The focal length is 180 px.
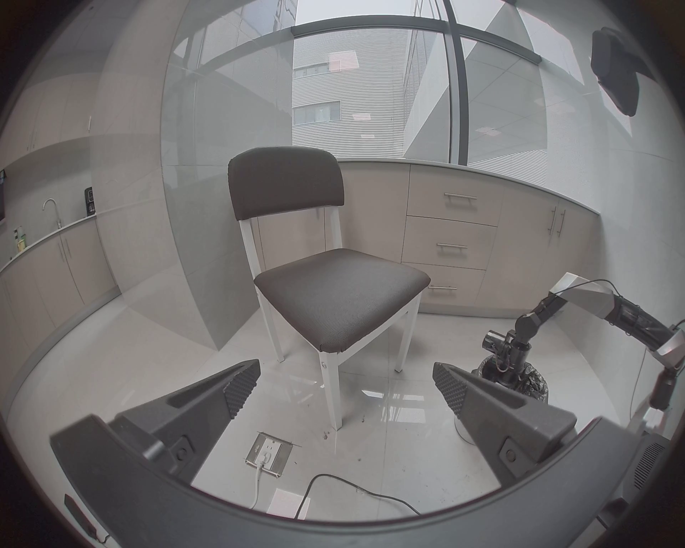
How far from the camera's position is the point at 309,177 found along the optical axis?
0.542m

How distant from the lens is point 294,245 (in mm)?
945

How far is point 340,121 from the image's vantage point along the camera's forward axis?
3.616 ft

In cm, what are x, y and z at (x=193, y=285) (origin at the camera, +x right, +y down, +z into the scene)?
(-58.3, 5.1, 60.1)

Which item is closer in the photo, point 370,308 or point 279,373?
point 370,308

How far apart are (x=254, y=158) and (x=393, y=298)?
49.8 cm

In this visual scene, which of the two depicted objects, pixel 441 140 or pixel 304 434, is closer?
pixel 304 434

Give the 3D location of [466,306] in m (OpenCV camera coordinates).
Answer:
(0.688, 0.186, 0.894)

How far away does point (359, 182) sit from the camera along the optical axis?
29.47 inches

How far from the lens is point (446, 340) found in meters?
0.825

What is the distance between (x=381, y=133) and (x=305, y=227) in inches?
36.22

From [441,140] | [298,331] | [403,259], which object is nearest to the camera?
[298,331]

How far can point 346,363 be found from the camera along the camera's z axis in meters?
0.733

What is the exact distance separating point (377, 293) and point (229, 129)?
0.943m

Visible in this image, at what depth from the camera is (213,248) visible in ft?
2.262

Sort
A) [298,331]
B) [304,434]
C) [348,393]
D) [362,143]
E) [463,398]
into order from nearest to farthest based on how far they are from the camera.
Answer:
[463,398], [298,331], [304,434], [348,393], [362,143]

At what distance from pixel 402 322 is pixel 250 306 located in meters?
0.859

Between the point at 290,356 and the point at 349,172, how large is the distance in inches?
33.25

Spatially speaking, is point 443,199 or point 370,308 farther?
point 443,199

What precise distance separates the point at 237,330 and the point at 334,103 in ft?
5.304

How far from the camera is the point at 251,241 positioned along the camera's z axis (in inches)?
19.58

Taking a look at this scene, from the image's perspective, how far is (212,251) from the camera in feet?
2.237

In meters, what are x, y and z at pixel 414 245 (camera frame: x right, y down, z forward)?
(0.337, -0.126, 0.820)
